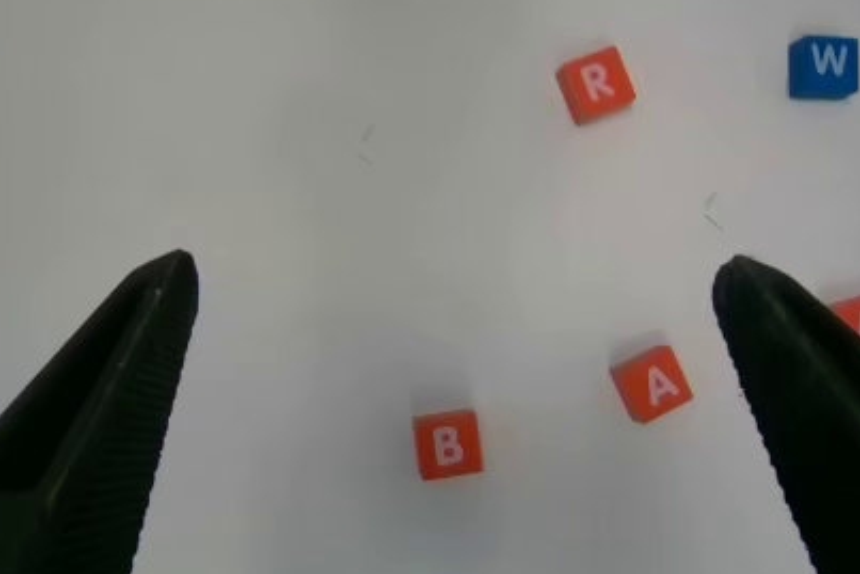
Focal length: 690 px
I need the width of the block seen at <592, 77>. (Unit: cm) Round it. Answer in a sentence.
The span of the block seen at <592, 77> from edge to edge is 3 cm.
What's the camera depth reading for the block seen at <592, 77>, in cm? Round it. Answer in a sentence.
From the viewpoint of this photo, the block seen at <592, 77> is 34 cm away.
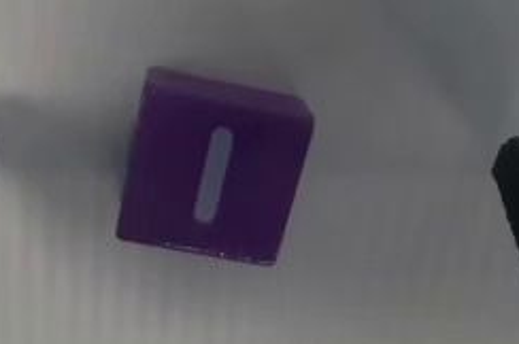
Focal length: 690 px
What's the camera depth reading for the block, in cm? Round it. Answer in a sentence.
From the viewpoint of this photo, the block is 12 cm away.
